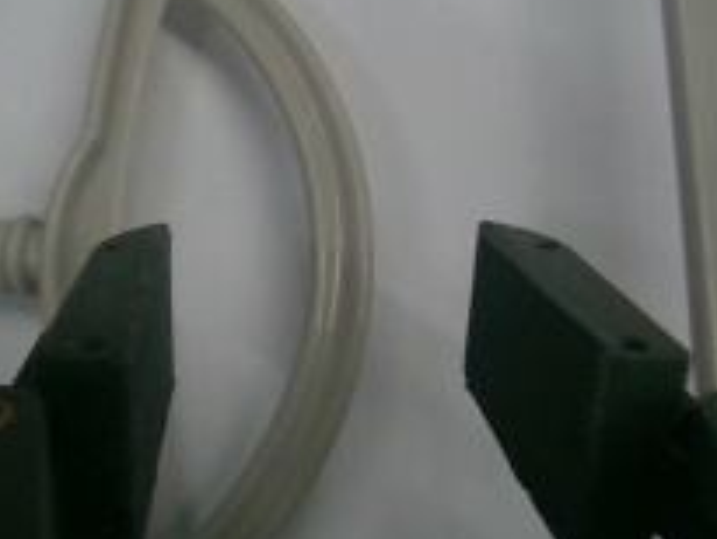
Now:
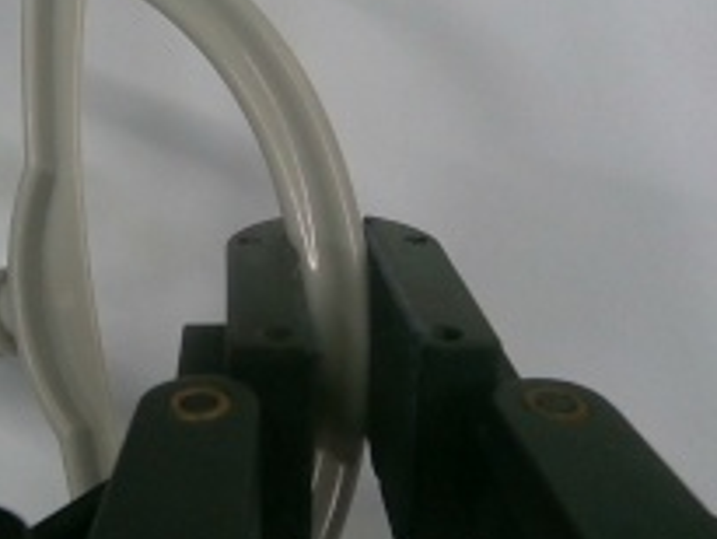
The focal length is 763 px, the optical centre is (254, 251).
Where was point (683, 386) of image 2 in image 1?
hidden
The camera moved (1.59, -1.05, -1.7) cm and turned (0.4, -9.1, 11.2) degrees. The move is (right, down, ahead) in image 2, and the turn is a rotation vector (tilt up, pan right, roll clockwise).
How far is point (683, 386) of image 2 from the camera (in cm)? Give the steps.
In image 1: hidden, so can't triangulate
Depth by eye ≈ 13.3 cm
